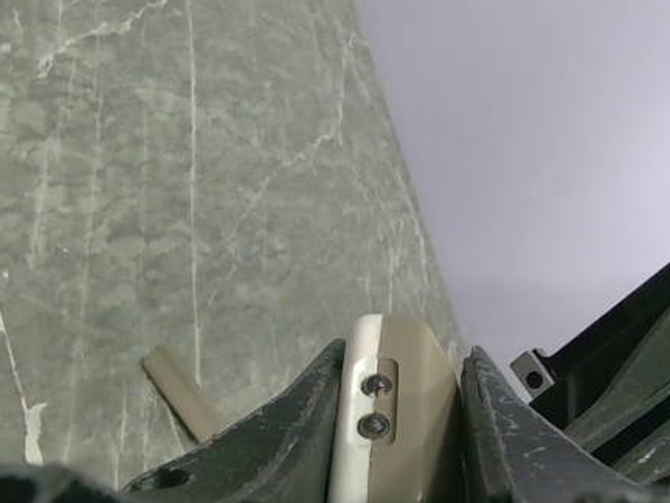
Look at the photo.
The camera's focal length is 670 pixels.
**Question:** Estimate the distance between the camera and the spot at (x=562, y=79). Reply in plain English.
**Answer:** From where the picture was taken, the spot at (x=562, y=79) is about 80.4 cm away.

**Question:** how much further back is the spot at (x=92, y=343) compared to the spot at (x=436, y=447)
Reply in plain English.
**Answer:** The spot at (x=92, y=343) is farther from the camera than the spot at (x=436, y=447) by 24.1 cm.

**Question:** If I'm looking through this camera, how far away is the spot at (x=385, y=11)? Reply in plain English.
**Answer:** The camera sees the spot at (x=385, y=11) at a depth of 91.4 cm.

**Question:** how far away is the spot at (x=275, y=39) from the camera in this shot
Reply in plain English.
**Answer:** The camera sees the spot at (x=275, y=39) at a depth of 64.7 cm.

**Question:** Estimate the distance between the camera and the spot at (x=3, y=5). Reply in plain English.
**Answer:** In camera coordinates, the spot at (x=3, y=5) has a depth of 37.7 cm.

**Question:** distance camera the spot at (x=442, y=409)
Reply in plain English.
**Answer:** The depth of the spot at (x=442, y=409) is 11.1 cm.

